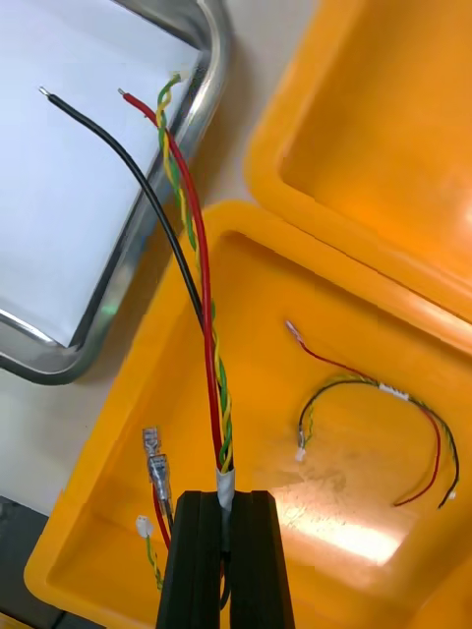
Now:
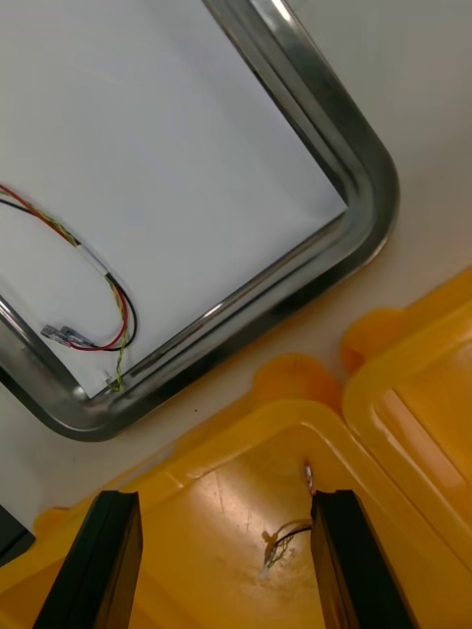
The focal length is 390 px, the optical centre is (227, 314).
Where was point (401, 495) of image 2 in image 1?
[351, 260]
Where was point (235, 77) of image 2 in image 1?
out of view
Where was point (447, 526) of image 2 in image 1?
[409, 273]
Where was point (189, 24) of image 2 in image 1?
out of view
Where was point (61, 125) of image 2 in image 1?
out of view
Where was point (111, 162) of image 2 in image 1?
out of view
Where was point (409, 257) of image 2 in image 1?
[276, 76]
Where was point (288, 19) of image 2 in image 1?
out of view
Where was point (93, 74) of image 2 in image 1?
out of view
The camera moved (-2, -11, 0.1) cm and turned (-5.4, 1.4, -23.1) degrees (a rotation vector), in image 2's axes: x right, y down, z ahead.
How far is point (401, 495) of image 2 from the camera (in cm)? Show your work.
In image 1: (351, 260)
Lens distortion: small
Corrected for the turn = (351, 260) rotated by (5.4, -1.4, 23.1) degrees = (361, 275)
Shift in y = 275 - 495 = -220 px
Pixels from centre = 275 - 314 = -39 px
Depth = (focal length * move down - pixels from centre * move ahead) / shift = (390 * (-11) - (-39) * 0.1) / (-220) = (-4290 - (-3.9)) / (-220) = -4286.1 / (-220) = 19.5 cm
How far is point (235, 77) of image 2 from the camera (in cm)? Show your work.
In image 1: out of view, so can't triangulate
Depth by eye: about 19.7 cm
